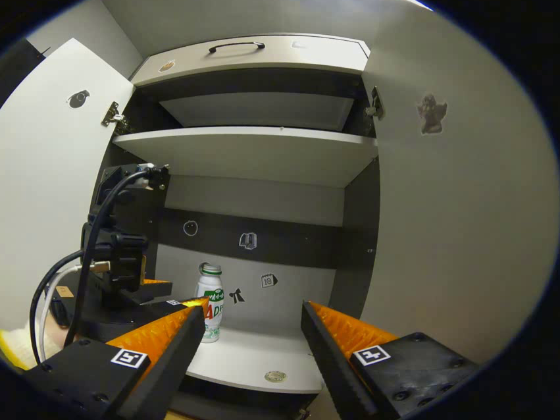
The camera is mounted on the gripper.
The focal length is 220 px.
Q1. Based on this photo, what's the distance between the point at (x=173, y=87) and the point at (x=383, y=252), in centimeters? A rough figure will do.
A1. 51cm

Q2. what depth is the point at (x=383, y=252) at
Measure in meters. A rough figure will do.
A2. 0.22m

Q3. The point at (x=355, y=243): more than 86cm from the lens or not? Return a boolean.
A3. false

